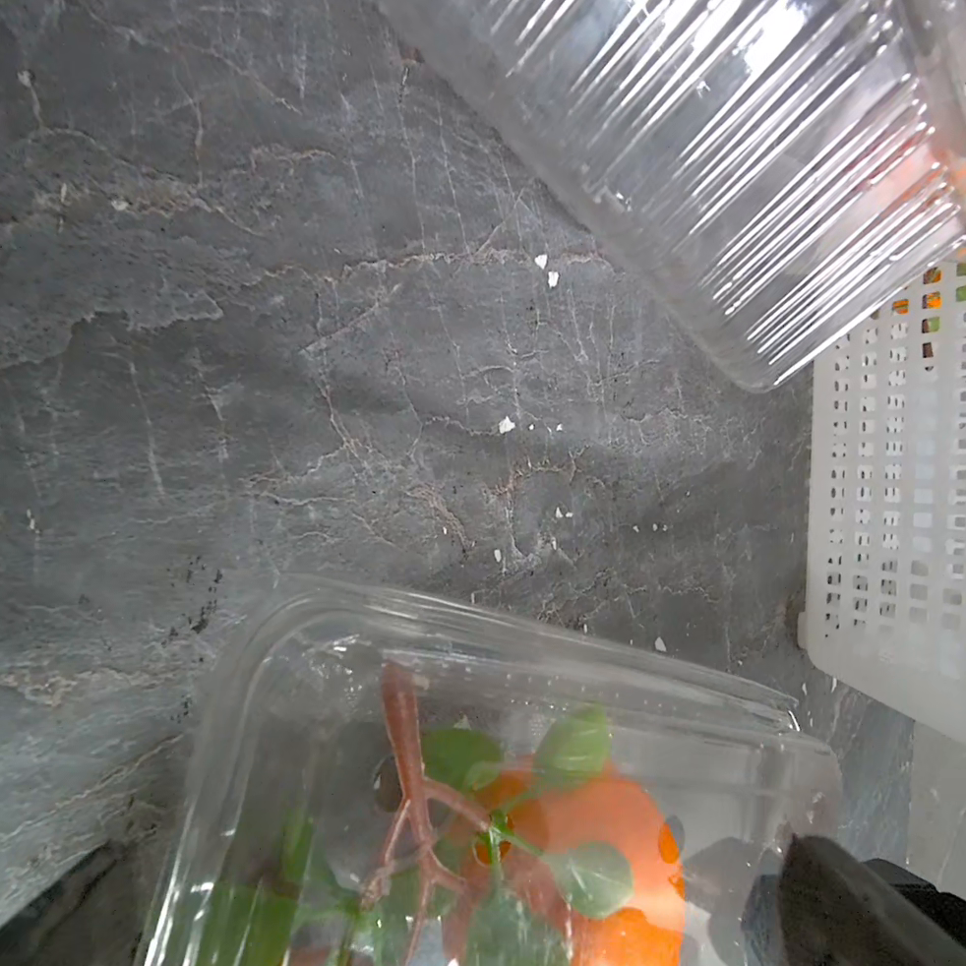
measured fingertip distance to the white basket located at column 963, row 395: 31.5 cm
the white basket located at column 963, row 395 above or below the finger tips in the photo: above
